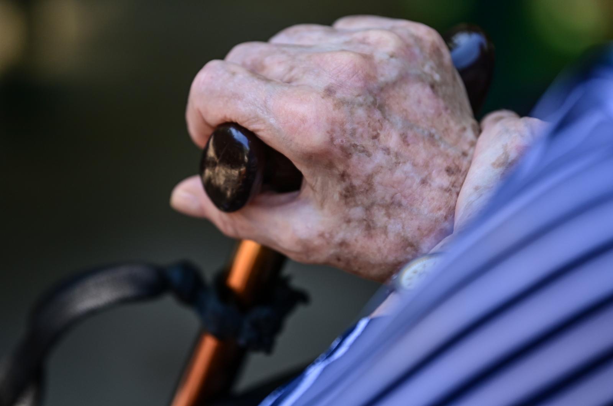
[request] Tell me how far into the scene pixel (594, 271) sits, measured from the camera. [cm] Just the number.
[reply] 23.6
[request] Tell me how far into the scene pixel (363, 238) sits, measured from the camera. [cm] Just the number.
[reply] 30.4
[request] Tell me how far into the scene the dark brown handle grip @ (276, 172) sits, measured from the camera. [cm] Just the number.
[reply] 30.8
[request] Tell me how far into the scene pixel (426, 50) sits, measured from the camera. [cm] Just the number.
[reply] 32.3
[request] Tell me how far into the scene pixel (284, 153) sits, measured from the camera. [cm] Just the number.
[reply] 30.1
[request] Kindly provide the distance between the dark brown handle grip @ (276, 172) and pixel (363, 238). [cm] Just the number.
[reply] 3.6
